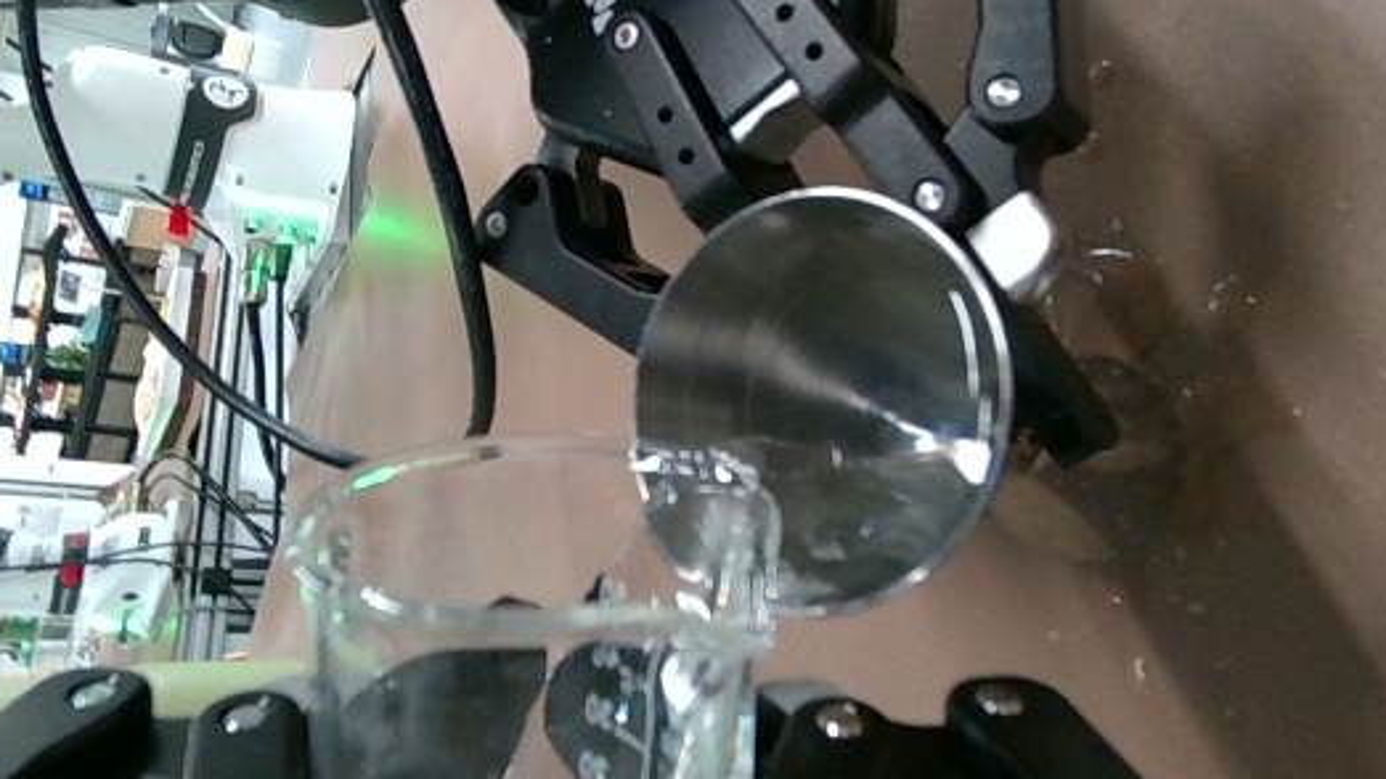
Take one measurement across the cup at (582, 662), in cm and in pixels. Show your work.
Physical size ~ 4.7 cm
Edge pixels: (316, 662), (751, 662)
Size in the image = 751 - 316 = 435 px
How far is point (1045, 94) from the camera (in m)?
0.14
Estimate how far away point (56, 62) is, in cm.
82.9
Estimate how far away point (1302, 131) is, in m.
0.20
